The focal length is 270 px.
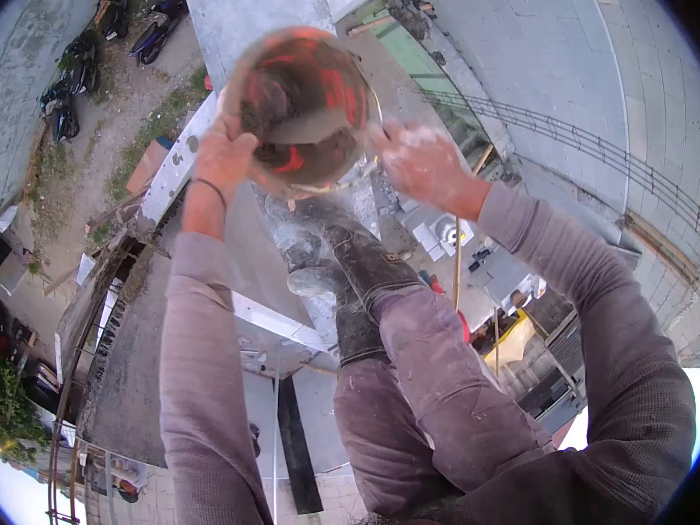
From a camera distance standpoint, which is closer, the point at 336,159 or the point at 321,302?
the point at 336,159

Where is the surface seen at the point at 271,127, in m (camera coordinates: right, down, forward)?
(-0.167, -0.294, 0.519)

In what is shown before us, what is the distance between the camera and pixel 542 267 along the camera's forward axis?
26.1 cm

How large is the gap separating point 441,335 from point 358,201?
1.516ft

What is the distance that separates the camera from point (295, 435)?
10.848 feet

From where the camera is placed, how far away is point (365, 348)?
60.6cm

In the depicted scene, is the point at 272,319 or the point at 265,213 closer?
the point at 265,213

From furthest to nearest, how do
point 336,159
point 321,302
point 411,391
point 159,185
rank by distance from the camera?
point 321,302, point 159,185, point 336,159, point 411,391

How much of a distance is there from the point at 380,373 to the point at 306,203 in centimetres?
43.0

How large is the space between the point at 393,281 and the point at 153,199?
66.1 centimetres

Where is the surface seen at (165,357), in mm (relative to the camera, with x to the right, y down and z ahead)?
(-179, 95, 206)

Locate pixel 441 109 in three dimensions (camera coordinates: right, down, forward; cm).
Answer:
(148.7, -241.5, 362.4)

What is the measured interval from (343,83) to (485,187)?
13.27 inches

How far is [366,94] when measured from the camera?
43.5cm

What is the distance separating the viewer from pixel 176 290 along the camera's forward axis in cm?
22.2

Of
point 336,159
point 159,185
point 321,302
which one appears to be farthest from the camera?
point 321,302

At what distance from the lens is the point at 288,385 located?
3.946 metres

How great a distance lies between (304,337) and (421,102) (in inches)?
100.97

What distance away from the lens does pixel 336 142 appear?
50.9 cm

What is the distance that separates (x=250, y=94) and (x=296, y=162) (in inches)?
7.48

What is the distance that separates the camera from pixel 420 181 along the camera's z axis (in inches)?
11.99

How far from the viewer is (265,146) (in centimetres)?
52.5
